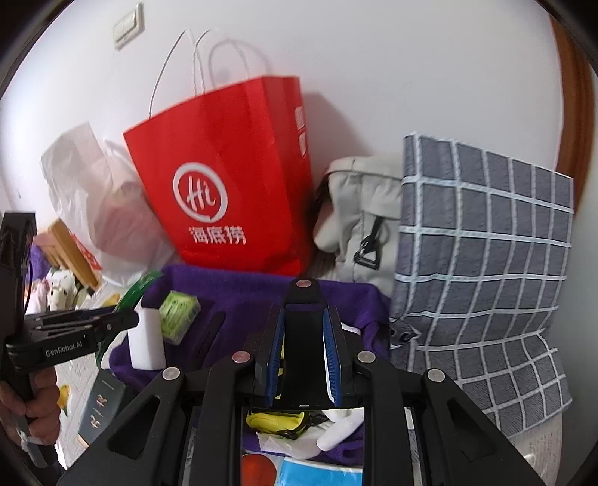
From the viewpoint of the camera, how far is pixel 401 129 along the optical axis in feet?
0.898

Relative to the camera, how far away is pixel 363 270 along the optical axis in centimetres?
27.1

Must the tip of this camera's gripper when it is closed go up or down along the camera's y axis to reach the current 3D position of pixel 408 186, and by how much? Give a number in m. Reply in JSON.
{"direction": "up", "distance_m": 0.094}

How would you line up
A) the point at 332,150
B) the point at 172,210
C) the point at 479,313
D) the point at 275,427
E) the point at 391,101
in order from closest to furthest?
1. the point at 275,427
2. the point at 479,313
3. the point at 391,101
4. the point at 172,210
5. the point at 332,150

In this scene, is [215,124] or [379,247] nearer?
[215,124]

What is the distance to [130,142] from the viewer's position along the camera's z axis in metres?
0.224

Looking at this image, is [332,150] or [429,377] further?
[332,150]

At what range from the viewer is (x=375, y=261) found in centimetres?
25.8

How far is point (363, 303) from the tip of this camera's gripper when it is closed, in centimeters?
15.0

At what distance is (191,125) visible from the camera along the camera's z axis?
20.2cm

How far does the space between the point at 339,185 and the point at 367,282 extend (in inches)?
4.79

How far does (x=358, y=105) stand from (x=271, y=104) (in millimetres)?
146

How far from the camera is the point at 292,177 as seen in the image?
0.258 meters

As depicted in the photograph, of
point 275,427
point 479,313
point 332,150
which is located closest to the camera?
point 275,427

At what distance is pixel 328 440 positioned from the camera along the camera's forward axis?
0.140 metres

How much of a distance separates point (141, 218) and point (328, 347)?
38.9cm

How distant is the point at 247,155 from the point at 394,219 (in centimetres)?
16.9

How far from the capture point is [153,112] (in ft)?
0.982

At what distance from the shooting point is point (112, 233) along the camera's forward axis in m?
0.279

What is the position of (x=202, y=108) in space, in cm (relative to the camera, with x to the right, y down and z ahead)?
(-10.6, -15.2, 18.9)

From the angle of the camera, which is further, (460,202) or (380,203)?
(380,203)

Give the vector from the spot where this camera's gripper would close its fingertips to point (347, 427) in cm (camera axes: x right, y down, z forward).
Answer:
(3.4, 10.4, 1.7)

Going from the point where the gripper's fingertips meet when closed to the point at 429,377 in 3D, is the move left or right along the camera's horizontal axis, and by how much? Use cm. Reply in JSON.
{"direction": "right", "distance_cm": 4.2}

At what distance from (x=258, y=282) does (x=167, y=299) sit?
0.145 m

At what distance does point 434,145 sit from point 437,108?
0.154 m

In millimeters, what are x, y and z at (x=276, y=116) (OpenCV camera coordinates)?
(-27, -138, 200)

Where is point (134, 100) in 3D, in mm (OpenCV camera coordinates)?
(-332, -302, 281)
